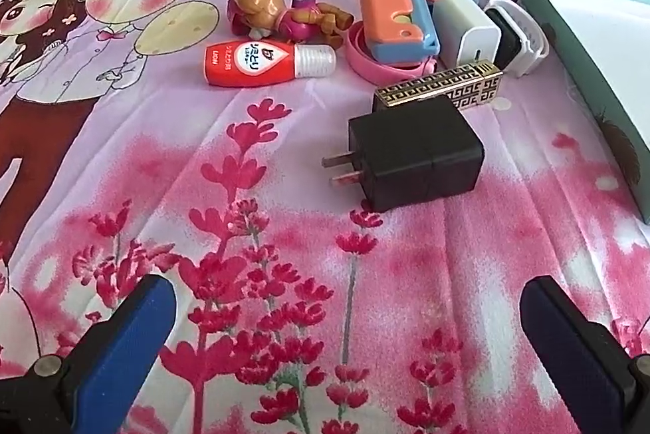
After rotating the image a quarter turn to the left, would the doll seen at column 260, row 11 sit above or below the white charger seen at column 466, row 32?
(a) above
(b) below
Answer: b
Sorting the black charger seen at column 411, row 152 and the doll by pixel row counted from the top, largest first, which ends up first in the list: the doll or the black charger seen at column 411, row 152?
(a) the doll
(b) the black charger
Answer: b
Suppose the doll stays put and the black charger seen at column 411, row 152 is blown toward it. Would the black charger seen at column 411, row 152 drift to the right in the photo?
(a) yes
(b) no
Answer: b
